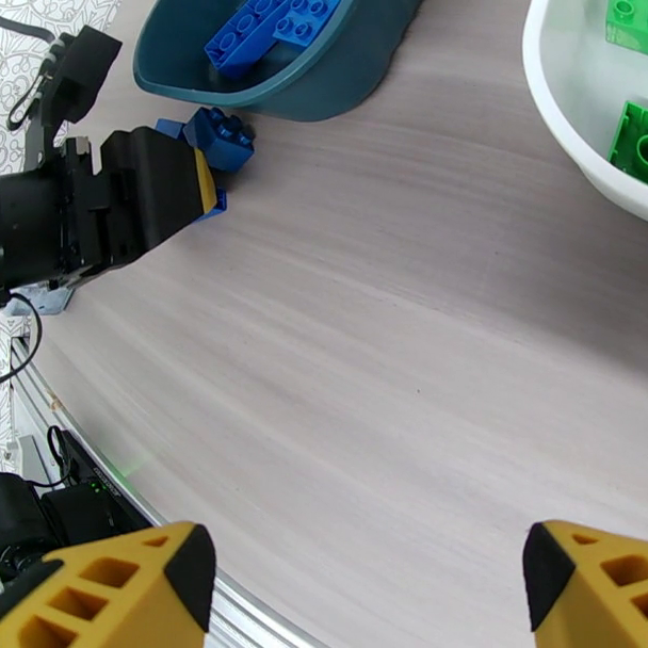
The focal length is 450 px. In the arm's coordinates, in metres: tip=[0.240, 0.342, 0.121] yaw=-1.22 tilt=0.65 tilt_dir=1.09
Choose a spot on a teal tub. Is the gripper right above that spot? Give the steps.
Teal tub: at (316, 84)
Spot straight below the gripper: (497, 437)
Gap right in the picture ≈ -0.059 m
Gap up in the picture ≈ 0.150 m
Picture right, in the arm's axes = (cos(yaw), sin(yaw)) = (cos(-1.22), sin(-1.22)) = (0.344, -0.939)
Picture up, in the arm's axes = (-sin(yaw), cos(yaw)) = (0.939, 0.344)
Move = gap right · picture right + gap up · picture up = -0.059 · (0.344, -0.939) + 0.150 · (0.939, 0.344) = (0.121, 0.107) m
New position = tip + move = (0.240, 0.342) + (0.121, 0.107) = (0.361, 0.449) m
Distance to move = √(0.121² + 0.107²) = 0.162 m
Lined up (within 0.02 m)? 0.162 ≥ 0.02, so no
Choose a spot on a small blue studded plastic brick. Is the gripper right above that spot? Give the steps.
Small blue studded plastic brick: at (306, 18)
Spot straight below the gripper: (497, 437)
Gap right in the picture ≈ -0.084 m
Gap up in the picture ≈ 0.216 m
Picture right, in the arm's axes = (cos(yaw), sin(yaw)) = (cos(-1.22), sin(-1.22)) = (0.344, -0.939)
Picture up, in the arm's axes = (-sin(yaw), cos(yaw)) = (0.939, 0.344)
Move = gap right · picture right + gap up · picture up = -0.084 · (0.344, -0.939) + 0.216 · (0.939, 0.344) = (0.174, 0.153) m
New position = tip + move = (0.240, 0.342) + (0.174, 0.153) = (0.414, 0.495) m
Distance to move = √(0.174² + 0.153²) = 0.232 m
Lined up (within 0.02 m)? 0.232 ≥ 0.02, so no
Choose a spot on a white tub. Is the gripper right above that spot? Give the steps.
White tub: at (579, 75)
Spot straight below the gripper: (497, 437)
Gap right in the picture ≈ 0.047 m
Gap up in the picture ≈ 0.161 m
Picture right, in the arm's axes = (cos(yaw), sin(yaw)) = (cos(-1.22), sin(-1.22)) = (0.344, -0.939)
Picture up, in the arm's axes = (-sin(yaw), cos(yaw)) = (0.939, 0.344)
Move = gap right · picture right + gap up · picture up = 0.047 · (0.344, -0.939) + 0.161 · (0.939, 0.344) = (0.167, 0.011) m
New position = tip + move = (0.240, 0.342) + (0.167, 0.011) = (0.407, 0.353) m
Distance to move = √(0.167² + 0.011²) = 0.167 m
Lined up (within 0.02 m)? 0.167 ≥ 0.02, so no
